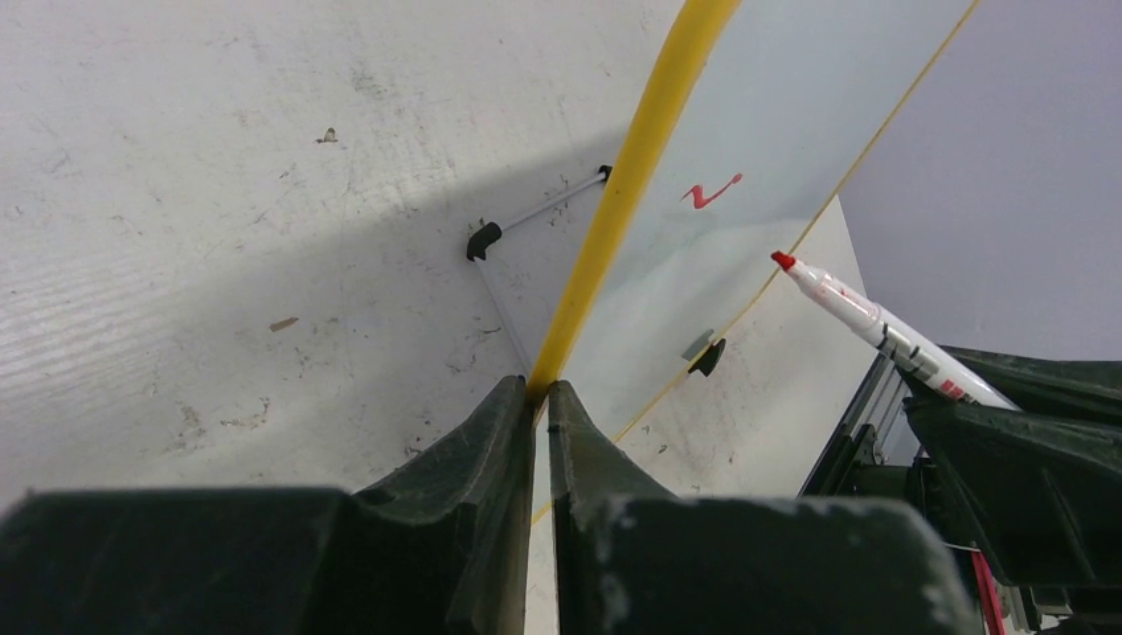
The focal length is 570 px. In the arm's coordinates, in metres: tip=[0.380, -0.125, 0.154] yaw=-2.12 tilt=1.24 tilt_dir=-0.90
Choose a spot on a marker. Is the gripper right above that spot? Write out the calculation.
Marker: pixel (877, 327)
Spot straight below the gripper: (316, 410)
Offset right in the picture ≈ 0.065 m
Offset up in the picture ≈ 0.017 m
Picture right, in the arm's axes = (cos(yaw), sin(yaw)) = (cos(-2.12), sin(-2.12)) = (-0.522, -0.853)
Picture up, in the arm's axes = (-sin(yaw), cos(yaw)) = (0.853, -0.522)
Move = offset right · picture right + offset up · picture up = 0.065 · (-0.522, -0.853) + 0.017 · (0.853, -0.522) = (-0.019, -0.064) m
Goal = tip + move = (0.380, -0.125) + (-0.019, -0.064) = (0.361, -0.189) m
Length of the move = √((-0.019)² + (-0.064)²) = 0.067 m
Lined up (within 0.02 m)? 0.067 ≥ 0.02, so no
